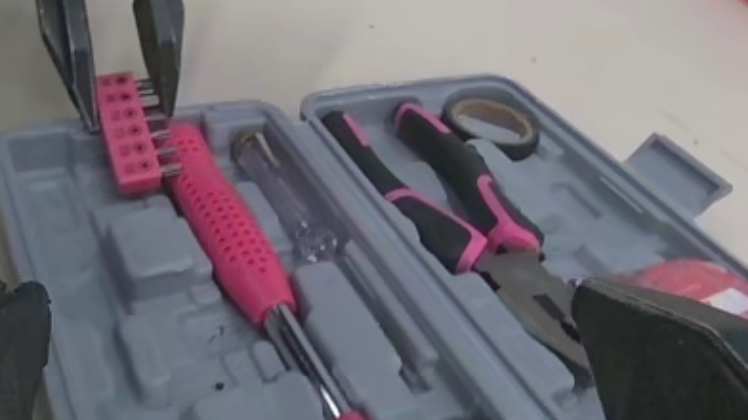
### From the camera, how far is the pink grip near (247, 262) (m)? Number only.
0.24

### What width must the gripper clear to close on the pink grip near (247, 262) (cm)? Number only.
2

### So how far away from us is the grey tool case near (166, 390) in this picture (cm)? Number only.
21

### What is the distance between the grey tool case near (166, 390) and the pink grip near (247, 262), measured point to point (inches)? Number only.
2

